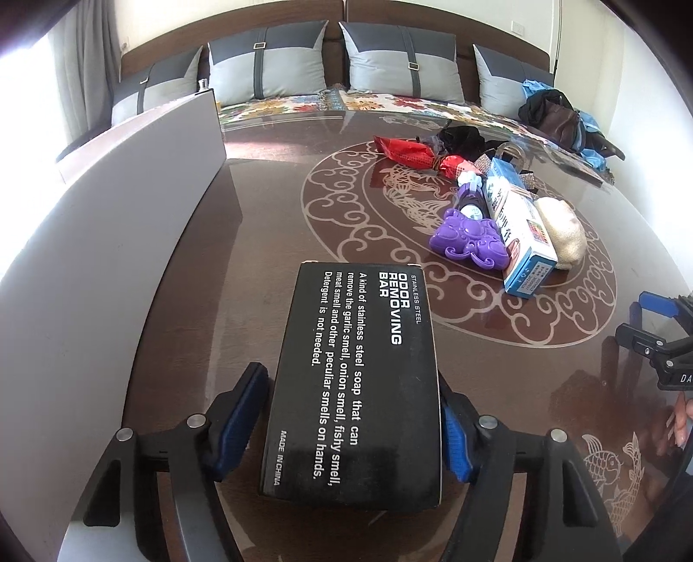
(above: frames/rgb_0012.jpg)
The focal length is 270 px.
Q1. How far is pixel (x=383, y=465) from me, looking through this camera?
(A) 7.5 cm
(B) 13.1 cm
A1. (A) 7.5 cm

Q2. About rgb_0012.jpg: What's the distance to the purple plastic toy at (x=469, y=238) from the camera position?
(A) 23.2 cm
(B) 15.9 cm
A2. (B) 15.9 cm

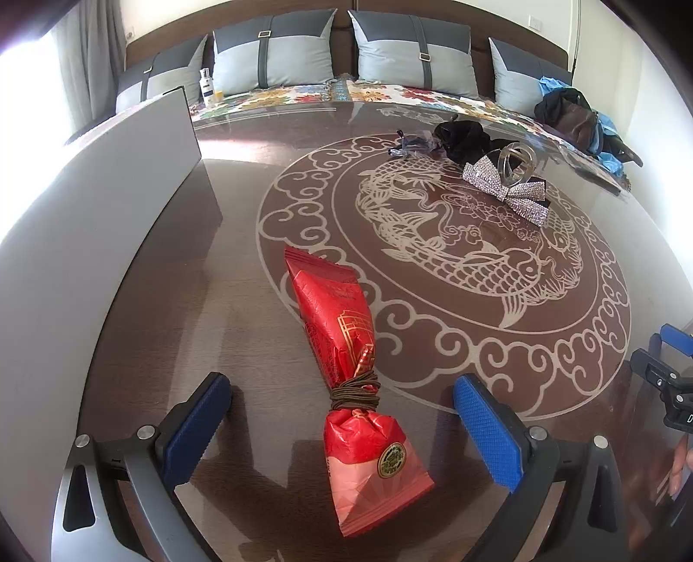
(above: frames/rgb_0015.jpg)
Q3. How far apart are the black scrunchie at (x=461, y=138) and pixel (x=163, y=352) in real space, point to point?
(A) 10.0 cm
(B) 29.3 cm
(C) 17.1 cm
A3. (B) 29.3 cm

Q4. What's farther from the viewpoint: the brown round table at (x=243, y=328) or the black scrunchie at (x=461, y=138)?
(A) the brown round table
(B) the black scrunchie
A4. (B) the black scrunchie

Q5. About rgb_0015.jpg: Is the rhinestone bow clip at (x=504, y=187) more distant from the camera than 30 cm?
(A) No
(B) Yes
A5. (A) No

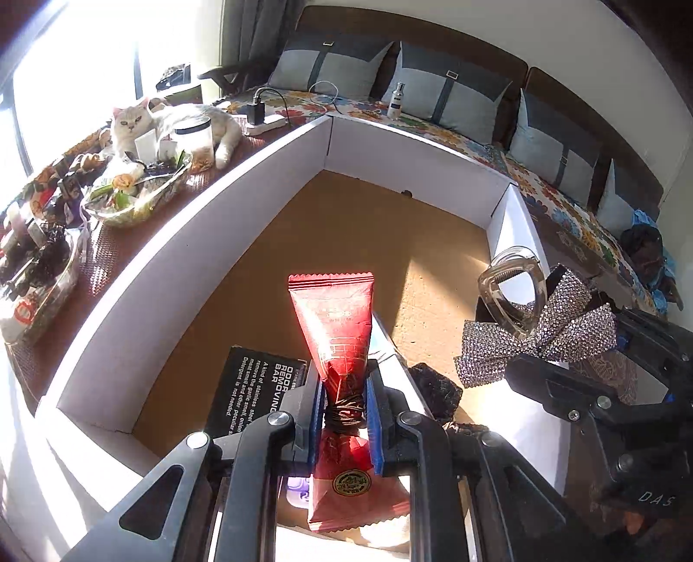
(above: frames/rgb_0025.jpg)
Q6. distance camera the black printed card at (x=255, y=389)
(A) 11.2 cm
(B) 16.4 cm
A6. (B) 16.4 cm

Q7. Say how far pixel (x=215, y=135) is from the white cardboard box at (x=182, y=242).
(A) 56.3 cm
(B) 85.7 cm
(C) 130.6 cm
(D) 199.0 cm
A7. (A) 56.3 cm

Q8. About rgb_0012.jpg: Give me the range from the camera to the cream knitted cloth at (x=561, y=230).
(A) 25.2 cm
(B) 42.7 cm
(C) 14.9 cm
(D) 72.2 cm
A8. (C) 14.9 cm

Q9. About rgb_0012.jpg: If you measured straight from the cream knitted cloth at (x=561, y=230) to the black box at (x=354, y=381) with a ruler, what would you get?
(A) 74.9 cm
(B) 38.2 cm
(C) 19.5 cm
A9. (C) 19.5 cm

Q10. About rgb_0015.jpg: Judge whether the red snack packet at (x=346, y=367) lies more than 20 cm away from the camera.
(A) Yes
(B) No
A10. (B) No

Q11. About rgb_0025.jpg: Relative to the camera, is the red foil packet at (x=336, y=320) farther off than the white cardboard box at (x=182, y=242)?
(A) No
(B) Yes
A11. (A) No

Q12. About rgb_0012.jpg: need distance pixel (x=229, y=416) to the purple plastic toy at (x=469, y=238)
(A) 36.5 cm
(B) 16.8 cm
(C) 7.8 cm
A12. (B) 16.8 cm

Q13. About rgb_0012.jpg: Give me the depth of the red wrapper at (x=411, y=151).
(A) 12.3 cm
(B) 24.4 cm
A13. (B) 24.4 cm

